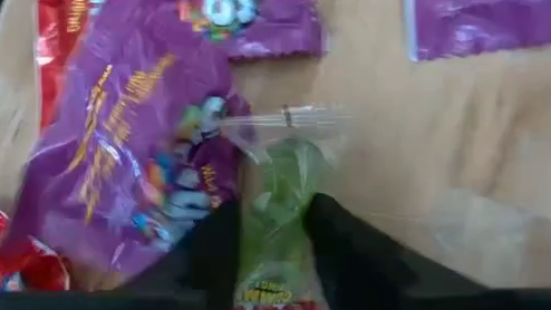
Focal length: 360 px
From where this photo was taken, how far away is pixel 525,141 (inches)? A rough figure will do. Estimated at 4 in.
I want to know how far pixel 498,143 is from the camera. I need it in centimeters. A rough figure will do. About 10 cm.
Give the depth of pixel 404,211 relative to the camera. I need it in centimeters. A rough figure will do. I'd say 10 cm.
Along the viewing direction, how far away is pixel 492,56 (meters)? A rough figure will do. Somewhere near 0.10 m.
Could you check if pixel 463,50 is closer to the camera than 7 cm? no
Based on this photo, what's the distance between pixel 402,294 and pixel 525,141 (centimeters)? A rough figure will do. The distance is about 6 cm.
